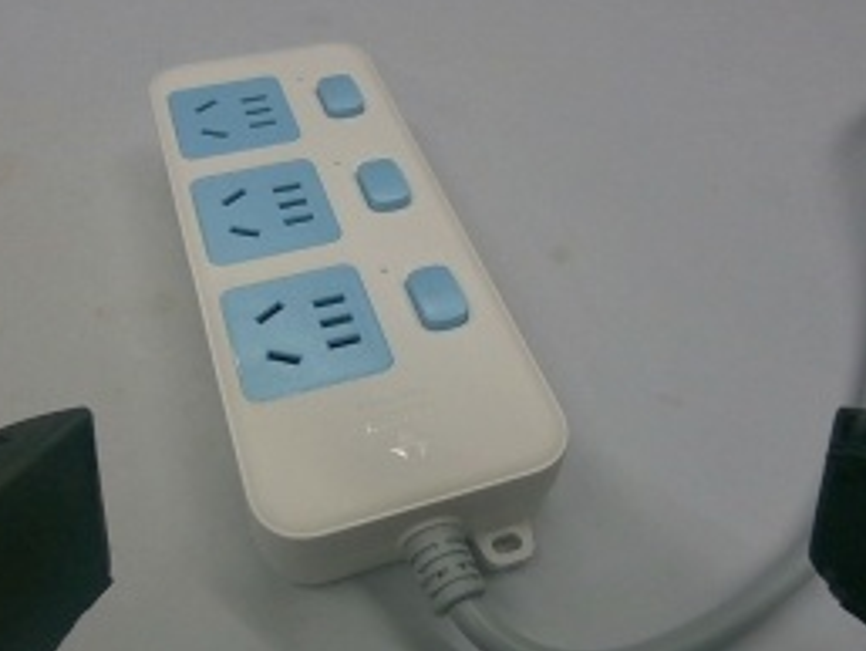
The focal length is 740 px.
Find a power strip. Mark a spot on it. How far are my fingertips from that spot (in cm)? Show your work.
Where the fingertips would meet: at (450, 429), depth: about 11.2 cm
Power strip: at (355, 301), depth: about 17.5 cm
Forward = object depth - fingertip depth = 17.5 - 11.2 = 6.3 cm
Right of the fingertips: about -1.8 cm
Down from the fingertips: about -2.7 cm
Total distance = sqrt(forward^2 + right^2 + down^2) = sqrt(6.3^2 + (-1.8)^2 + (-2.7)^2) = 7.1 cm
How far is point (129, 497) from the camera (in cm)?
17.7
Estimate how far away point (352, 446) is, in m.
0.15
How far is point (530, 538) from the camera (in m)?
0.17
